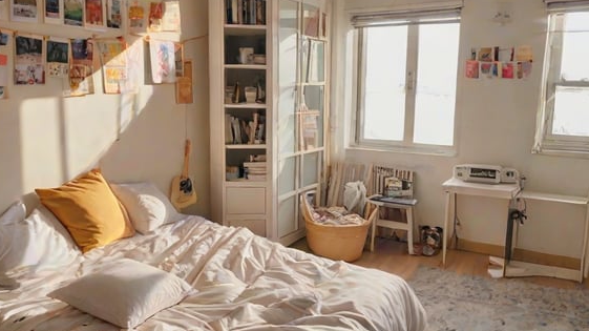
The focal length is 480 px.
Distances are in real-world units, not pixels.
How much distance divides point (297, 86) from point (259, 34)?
1.72ft

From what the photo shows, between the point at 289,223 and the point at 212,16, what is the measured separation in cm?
177

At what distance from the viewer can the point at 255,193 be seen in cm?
380

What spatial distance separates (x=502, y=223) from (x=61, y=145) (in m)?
3.33

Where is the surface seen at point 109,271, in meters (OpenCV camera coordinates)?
(-0.77, 0.44, 2.04)

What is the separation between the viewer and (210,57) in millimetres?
3686

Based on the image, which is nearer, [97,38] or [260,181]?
[97,38]

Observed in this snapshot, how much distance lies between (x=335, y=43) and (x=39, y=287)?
10.5ft

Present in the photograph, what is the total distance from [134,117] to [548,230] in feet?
10.7

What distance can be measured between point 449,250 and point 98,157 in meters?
2.90

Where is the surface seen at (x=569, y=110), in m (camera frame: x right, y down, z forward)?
(2.16, -0.43, 3.73)

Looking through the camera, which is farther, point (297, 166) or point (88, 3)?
point (297, 166)

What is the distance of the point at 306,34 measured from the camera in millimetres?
4055

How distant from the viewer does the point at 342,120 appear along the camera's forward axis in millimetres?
4589

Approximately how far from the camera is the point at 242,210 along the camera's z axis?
3808mm

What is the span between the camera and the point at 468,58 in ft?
13.0

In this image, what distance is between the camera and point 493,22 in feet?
12.6

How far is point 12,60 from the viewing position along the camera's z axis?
2.57 m

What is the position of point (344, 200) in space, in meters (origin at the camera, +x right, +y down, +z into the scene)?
(0.45, 0.31, 4.29)

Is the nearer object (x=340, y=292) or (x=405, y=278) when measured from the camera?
(x=340, y=292)

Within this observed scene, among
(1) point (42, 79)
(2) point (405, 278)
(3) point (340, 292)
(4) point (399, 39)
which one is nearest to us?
(3) point (340, 292)

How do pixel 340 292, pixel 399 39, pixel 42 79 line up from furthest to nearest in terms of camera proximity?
1. pixel 399 39
2. pixel 42 79
3. pixel 340 292

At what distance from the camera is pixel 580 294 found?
10.6ft
